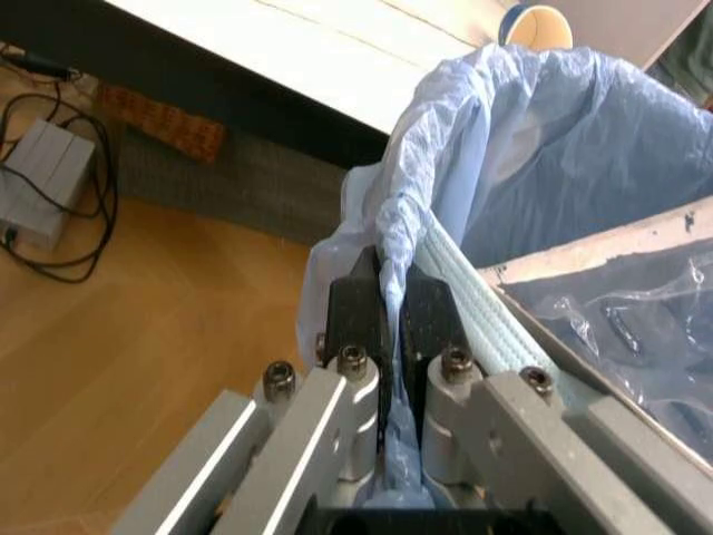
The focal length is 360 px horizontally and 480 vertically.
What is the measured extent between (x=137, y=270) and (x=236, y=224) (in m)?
0.309

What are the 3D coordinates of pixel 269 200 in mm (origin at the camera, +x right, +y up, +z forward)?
(-261, 158, 1116)

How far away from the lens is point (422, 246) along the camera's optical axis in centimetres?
13.3

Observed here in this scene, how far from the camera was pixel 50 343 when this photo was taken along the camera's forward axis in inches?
29.76

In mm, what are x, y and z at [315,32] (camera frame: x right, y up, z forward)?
(-28, 131, 268)

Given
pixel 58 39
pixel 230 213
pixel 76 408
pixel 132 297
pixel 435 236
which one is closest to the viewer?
pixel 435 236

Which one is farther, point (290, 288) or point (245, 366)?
point (290, 288)

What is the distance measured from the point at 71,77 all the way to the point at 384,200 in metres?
1.284

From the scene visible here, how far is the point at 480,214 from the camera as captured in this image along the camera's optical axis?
0.187 metres

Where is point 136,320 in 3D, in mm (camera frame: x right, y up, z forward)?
(-525, -95, 866)

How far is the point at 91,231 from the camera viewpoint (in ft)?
2.948

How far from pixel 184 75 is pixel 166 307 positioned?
825 millimetres

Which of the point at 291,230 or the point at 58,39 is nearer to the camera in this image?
the point at 58,39

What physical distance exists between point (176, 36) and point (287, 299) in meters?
0.957

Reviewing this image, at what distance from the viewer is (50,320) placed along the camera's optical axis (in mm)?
774

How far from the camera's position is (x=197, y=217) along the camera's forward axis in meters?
1.079

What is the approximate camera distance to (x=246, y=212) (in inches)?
44.23

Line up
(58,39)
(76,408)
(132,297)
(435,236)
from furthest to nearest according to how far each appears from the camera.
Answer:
(132,297) → (76,408) → (58,39) → (435,236)

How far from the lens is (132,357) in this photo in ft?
2.708

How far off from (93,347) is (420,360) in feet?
3.046

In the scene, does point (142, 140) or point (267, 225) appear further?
point (267, 225)

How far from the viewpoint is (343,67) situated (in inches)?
10.48

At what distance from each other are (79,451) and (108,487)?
0.078 m
